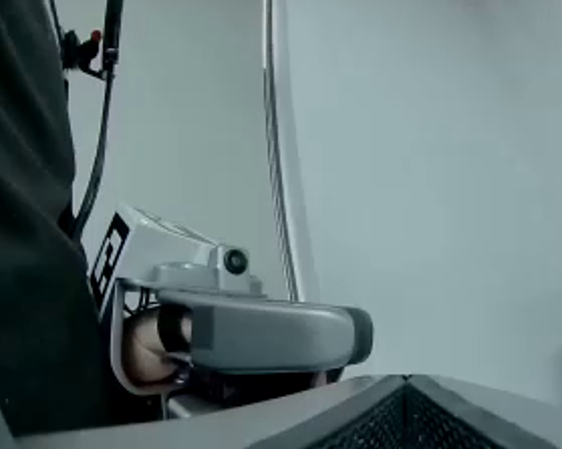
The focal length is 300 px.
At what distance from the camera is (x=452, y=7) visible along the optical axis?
4.009 feet

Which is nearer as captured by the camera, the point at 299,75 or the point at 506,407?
the point at 506,407

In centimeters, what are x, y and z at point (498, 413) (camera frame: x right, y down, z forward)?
(5.4, 5.3, 5.9)

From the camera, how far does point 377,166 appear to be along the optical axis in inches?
35.53

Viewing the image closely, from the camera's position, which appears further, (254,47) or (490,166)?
(254,47)

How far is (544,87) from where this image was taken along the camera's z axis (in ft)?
2.978

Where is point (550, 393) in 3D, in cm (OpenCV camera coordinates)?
(88.7, 62.6, 69.1)

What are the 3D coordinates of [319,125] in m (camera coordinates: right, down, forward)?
(0.108, -0.310, 0.944)

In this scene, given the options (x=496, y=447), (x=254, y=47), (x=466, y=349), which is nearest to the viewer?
(x=496, y=447)

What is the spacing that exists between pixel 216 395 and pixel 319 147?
0.835m

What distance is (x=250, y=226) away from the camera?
1.015 metres

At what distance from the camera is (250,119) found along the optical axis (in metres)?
1.127

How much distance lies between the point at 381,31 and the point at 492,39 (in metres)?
0.688

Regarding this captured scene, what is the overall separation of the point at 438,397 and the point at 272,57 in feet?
4.173

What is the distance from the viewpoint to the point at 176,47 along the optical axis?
117.5 centimetres

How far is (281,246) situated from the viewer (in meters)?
0.980

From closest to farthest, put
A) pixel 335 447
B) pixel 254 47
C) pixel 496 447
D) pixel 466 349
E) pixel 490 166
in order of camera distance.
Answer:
pixel 496 447
pixel 335 447
pixel 466 349
pixel 490 166
pixel 254 47

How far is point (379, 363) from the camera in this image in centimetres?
72.8

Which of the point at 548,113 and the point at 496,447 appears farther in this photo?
the point at 548,113

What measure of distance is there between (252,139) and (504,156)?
96.3 cm

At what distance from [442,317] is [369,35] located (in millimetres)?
1089

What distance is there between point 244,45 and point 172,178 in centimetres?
62.7

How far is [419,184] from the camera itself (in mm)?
890
